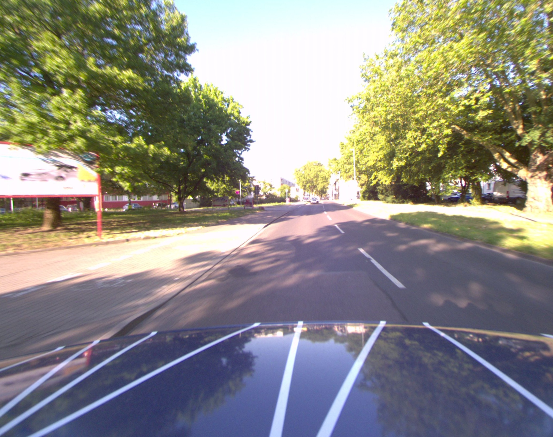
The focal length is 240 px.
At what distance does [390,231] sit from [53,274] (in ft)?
35.5

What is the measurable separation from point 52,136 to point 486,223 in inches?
617

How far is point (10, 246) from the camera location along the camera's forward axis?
923 centimetres

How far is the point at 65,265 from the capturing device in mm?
7059

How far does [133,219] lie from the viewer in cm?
1736

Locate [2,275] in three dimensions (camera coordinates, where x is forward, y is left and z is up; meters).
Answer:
(6.37, 6.18, -1.25)

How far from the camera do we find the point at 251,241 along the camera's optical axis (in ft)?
32.9

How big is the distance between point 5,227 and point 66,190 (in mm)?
8752

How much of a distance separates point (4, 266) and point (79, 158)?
3.71m

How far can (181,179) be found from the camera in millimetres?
24001

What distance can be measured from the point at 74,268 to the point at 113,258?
1012mm

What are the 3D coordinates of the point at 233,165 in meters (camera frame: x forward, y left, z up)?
(22.10, 3.71, 4.83)

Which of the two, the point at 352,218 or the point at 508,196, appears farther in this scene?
the point at 508,196

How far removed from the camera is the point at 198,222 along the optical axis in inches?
614

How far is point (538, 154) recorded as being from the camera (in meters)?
14.0

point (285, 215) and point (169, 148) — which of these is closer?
point (169, 148)

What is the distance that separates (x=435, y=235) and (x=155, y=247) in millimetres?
10385

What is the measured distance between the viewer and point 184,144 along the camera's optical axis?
13.6 m

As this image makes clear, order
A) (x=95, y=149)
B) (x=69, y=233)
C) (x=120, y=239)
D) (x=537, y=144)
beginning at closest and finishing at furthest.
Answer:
(x=95, y=149)
(x=120, y=239)
(x=69, y=233)
(x=537, y=144)

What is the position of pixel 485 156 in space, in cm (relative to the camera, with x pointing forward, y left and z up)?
(1817, -1743, 509)

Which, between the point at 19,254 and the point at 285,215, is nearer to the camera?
the point at 19,254

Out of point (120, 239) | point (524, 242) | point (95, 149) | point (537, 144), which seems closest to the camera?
point (524, 242)

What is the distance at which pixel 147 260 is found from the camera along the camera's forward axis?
7.36 m
